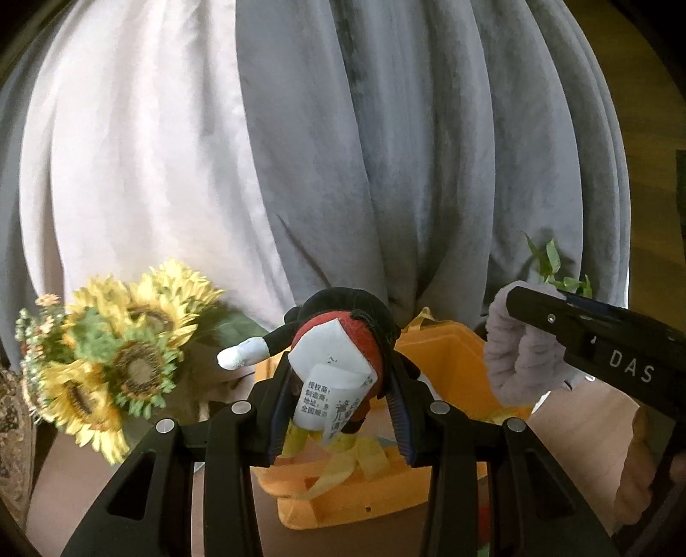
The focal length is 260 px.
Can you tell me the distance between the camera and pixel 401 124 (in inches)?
11.05

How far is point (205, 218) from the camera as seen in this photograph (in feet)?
0.92

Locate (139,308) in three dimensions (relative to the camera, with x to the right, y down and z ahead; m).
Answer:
(-0.201, 0.018, 0.209)

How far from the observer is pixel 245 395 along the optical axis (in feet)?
1.33

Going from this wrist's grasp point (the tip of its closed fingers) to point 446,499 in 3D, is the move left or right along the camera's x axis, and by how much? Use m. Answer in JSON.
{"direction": "right", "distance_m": 0.023}

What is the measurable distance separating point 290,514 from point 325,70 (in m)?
0.49

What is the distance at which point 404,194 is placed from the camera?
12.82 inches

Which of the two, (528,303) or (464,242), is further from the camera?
(464,242)

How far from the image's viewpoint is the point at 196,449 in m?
0.06

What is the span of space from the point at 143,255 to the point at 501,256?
57.3cm

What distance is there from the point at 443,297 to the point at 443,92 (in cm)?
30.6

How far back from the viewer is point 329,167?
0.932 ft

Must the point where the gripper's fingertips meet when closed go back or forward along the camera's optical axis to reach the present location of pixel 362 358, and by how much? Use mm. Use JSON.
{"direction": "back", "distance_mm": 43}

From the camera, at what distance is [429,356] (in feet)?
1.18

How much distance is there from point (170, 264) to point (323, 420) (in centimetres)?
29.8

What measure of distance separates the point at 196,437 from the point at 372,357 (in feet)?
0.22

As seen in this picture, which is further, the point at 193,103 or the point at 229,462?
the point at 193,103

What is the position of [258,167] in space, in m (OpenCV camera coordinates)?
(-0.118, -0.179, 0.340)

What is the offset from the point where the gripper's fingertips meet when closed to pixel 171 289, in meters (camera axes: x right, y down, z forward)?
(-0.173, -0.036, 0.101)

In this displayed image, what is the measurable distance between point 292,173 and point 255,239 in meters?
0.10

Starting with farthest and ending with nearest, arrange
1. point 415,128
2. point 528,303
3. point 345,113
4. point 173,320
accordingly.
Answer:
point 415,128
point 345,113
point 173,320
point 528,303

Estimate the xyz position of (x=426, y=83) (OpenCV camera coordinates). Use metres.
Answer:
(0.128, -0.307, 0.284)

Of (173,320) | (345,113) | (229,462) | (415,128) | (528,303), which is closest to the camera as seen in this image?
(229,462)

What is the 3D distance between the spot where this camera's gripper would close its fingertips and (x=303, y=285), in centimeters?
29.9

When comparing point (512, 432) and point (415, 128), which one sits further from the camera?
point (415, 128)

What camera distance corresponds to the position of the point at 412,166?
320 mm

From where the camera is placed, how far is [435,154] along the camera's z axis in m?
0.34
